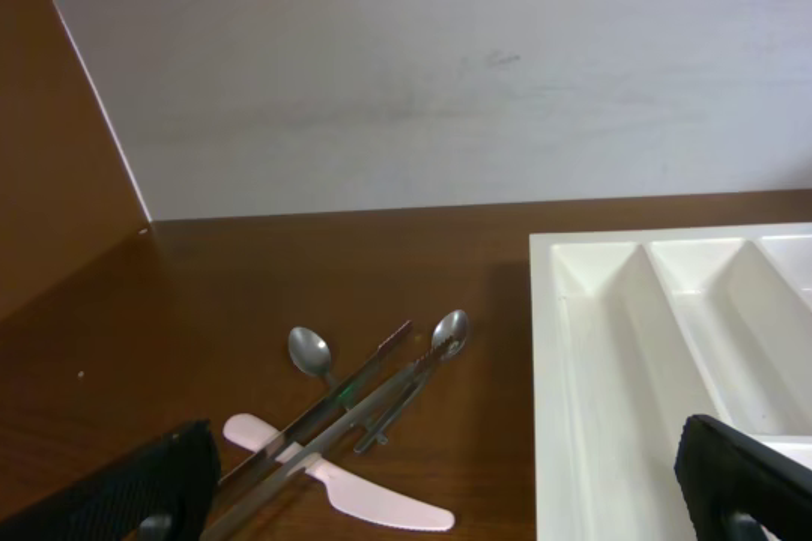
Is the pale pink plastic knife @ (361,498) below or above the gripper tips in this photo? below
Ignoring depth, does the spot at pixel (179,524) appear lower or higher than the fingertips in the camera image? lower
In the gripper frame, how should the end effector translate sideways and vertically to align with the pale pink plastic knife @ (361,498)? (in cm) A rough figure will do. 5 centimetres to the left and 16 centimetres down
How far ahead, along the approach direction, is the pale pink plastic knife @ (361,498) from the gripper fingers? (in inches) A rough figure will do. 5 inches
